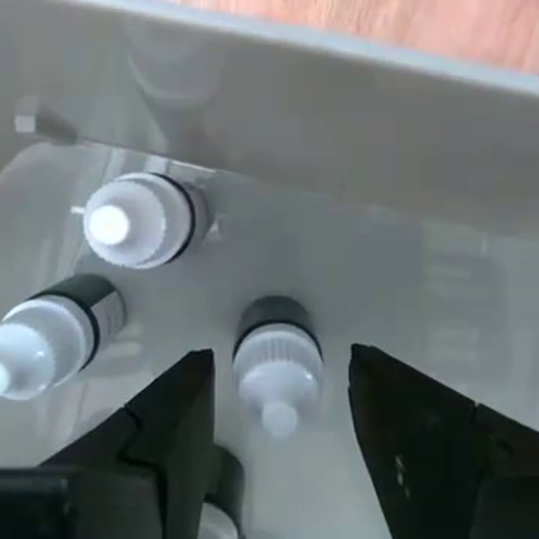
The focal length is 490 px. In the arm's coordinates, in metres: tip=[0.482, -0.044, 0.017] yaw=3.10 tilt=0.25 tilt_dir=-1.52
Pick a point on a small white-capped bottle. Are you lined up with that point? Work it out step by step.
Small white-capped bottle: at (277, 360)
Going straight down, the gripper lands at: (278, 358)
Offset right in the image ≈ -0.001 m
Offset up in the image ≈ 0.008 m
Image right, in the arm's axes = (cos(yaw), sin(yaw)) = (cos(3.10), sin(3.10)) = (-0.999, 0.042)
Image up, in the arm's axes = (-sin(yaw), cos(yaw)) = (-0.042, -0.999)
Move = offset right × image right + offset up × image up = -0.001 × (-0.999, 0.042) + 0.008 × (-0.042, -0.999) = (0.001, -0.008) m
Goal = tip + move = (0.482, -0.044) + (0.001, -0.008) = (0.483, -0.052) m
Length of the move = √(0.001² + (-0.008)²) = 0.008 m
Lined up (within 0.02 m)? 0.008 < 0.02, so yes
